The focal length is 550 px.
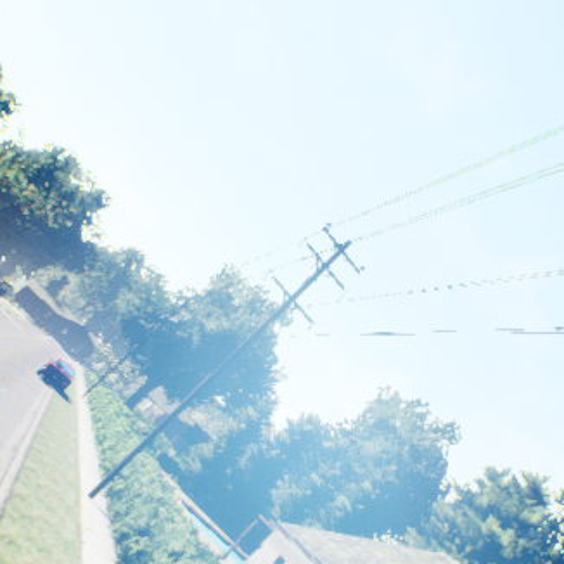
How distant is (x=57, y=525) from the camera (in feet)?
37.7

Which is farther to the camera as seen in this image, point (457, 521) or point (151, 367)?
point (151, 367)

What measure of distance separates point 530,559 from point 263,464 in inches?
1701

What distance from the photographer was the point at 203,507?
5042cm

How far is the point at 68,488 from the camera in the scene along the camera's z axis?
15018 mm

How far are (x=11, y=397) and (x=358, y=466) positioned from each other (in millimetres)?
46504

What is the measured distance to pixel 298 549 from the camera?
24526 millimetres

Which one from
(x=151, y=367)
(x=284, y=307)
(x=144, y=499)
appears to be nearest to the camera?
(x=144, y=499)

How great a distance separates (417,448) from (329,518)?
15782 millimetres

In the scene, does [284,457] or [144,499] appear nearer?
[144,499]

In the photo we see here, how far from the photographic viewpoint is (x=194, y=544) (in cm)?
1215

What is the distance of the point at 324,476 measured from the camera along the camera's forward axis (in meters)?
54.1

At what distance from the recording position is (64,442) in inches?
830

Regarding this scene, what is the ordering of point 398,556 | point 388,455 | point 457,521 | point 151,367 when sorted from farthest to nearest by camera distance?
1. point 151,367
2. point 388,455
3. point 457,521
4. point 398,556

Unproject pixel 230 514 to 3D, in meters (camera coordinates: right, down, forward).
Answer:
(-4.87, 22.67, 50.84)

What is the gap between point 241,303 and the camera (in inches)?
2603

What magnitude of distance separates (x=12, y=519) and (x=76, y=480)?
24.5 ft

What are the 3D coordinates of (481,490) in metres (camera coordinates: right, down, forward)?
(21.03, 21.96, 53.88)

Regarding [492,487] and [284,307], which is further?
[492,487]

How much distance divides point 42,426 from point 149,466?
4.50 m

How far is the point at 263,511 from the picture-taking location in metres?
51.4

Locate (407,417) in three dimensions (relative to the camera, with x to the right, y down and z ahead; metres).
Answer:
(15.20, 16.59, 63.82)

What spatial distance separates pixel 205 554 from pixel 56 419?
49.9ft
